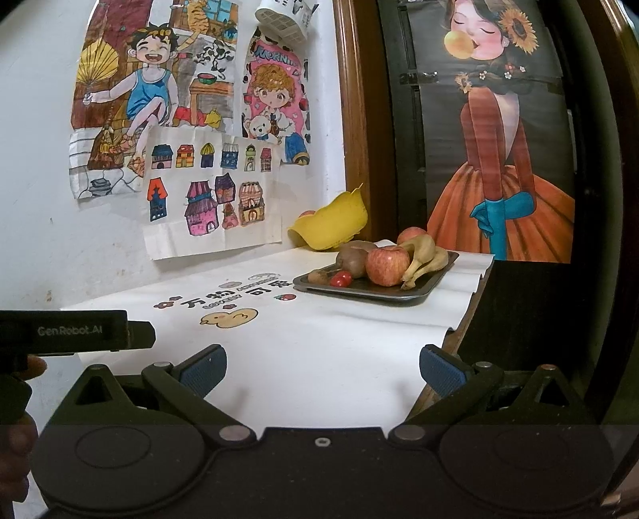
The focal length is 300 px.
How far apart are the point at <161, 341> and the point at <499, 332> in real space, point to point? A rough figure will do. Use a full sentence.
The estimated distance from the point at <499, 332> to the point at <161, 341> is 114 centimetres.
Give me the difference in range between the point at <469, 238> and the point at <372, 81>, the first being farther. A rough figure will do. Use a full sentence.
With the point at <372, 81> set to zero depth, the point at <469, 238> sits at 15 centimetres.
Okay, how far behind the point at <188, 55> does the point at <413, 148> sit? A rough figure will do. Use a full sentence.
The offset in depth of the point at <413, 148> relative to the point at <188, 55> is 50 centimetres.
Can you estimate how far the point at <185, 298> is from the point at <188, 55>? A rough figure will do. Use a full sentence.
The estimated distance from the point at <185, 298> to the point at <188, 55> is 51 centimetres.
Is the point at <499, 332> nearer to the camera than the point at <185, 298>, or the other way round? Use a full sentence.
Of the point at <185, 298> and the point at <499, 332>, the one in front from the camera's view is the point at <185, 298>.
What distance separates the point at <161, 341> from the camera? A rough figure will do. Use a full sentence.
The depth of the point at <161, 341> is 28 centimetres.
Next, the distance between the point at <413, 148> and the point at <469, 238>. A rough figure will do. Use a full sentence.
As the crow flies, the point at <413, 148> to the point at <469, 238> is 38 centimetres.
